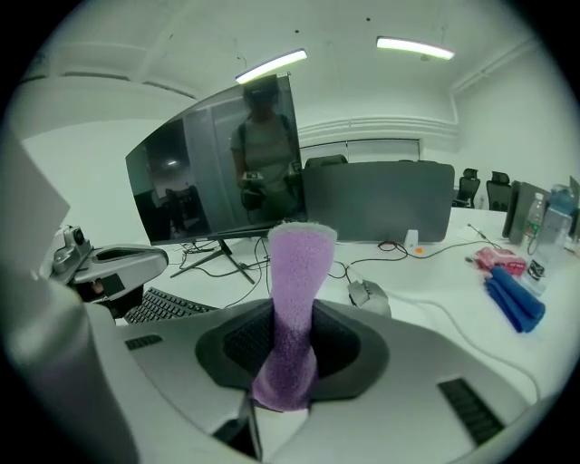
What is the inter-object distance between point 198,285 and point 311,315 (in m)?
0.380

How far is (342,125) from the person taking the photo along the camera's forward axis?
7.954 ft

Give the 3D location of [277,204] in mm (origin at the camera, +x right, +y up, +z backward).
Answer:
(-36, 63, -308)

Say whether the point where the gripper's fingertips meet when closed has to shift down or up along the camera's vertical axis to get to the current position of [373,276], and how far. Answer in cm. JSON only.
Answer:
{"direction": "down", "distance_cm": 5.1}

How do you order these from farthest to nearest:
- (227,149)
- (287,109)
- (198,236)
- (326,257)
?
(198,236), (227,149), (287,109), (326,257)

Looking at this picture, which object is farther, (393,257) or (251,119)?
(393,257)

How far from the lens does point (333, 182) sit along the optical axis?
14.84 inches

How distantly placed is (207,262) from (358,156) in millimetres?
3511

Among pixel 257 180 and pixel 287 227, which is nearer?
pixel 287 227

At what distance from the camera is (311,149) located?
2940 millimetres

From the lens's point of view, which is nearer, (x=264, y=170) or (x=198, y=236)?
(x=264, y=170)

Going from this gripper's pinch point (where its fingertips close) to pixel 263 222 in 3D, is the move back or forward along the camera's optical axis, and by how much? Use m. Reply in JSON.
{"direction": "forward", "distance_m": 0.222}

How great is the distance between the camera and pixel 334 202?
399 millimetres

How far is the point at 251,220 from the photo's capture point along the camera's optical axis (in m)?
0.329

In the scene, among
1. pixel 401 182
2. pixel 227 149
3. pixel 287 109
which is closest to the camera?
pixel 287 109

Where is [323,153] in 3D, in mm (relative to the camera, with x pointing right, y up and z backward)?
(702, 1813, -2876)

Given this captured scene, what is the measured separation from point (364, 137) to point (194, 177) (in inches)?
131.96

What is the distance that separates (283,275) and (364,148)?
362.7 centimetres

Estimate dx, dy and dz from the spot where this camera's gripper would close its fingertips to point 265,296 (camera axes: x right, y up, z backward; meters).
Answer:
(-0.053, -0.087, -0.170)

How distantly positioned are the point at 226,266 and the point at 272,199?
0.272 meters

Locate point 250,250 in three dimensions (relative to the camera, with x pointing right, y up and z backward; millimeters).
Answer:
(-160, -69, -493)

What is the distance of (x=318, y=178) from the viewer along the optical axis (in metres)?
0.386

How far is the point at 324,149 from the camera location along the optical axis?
283.7 cm

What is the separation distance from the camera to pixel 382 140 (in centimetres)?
243.8

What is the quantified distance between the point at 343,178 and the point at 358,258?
9.08 inches

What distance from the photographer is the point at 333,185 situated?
1.245 ft

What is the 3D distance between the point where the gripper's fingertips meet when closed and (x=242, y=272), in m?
0.285
